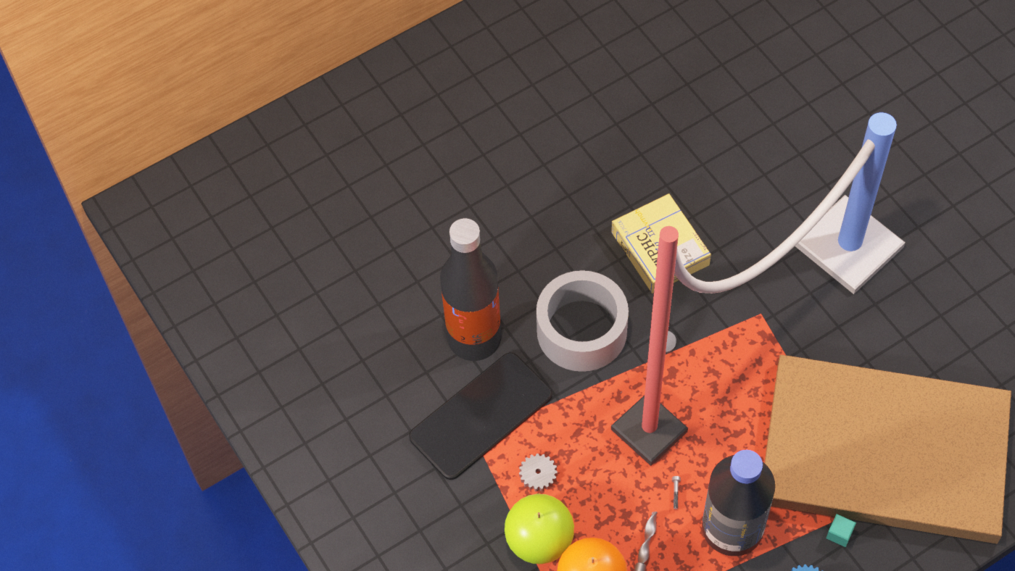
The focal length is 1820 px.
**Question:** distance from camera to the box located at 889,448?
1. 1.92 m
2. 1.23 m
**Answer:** 1

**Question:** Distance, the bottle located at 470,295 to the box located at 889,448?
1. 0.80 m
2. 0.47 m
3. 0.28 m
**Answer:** 2

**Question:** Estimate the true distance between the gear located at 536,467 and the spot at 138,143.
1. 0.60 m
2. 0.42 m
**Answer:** 1

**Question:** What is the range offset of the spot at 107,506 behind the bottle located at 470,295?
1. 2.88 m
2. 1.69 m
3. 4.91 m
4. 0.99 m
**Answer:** 4

